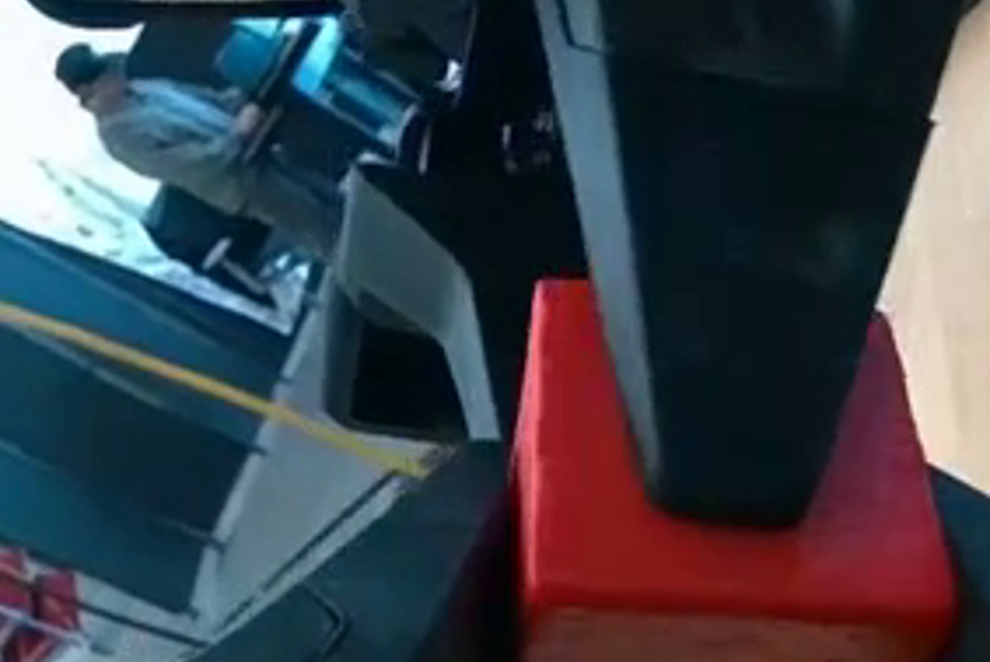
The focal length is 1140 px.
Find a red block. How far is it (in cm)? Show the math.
Pixel: (732, 646)
Edges: (523, 520), (942, 538)
Span in the image = √((942 - 523)² + (538 - 520)²) = 419 px
True span ≈ 3.1 cm
Distance = focal length · true span / span in the image = 1140 · 3.1 / 419 = 8.4 cm
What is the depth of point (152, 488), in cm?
419.8
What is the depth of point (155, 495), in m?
4.203
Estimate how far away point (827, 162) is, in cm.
9.1
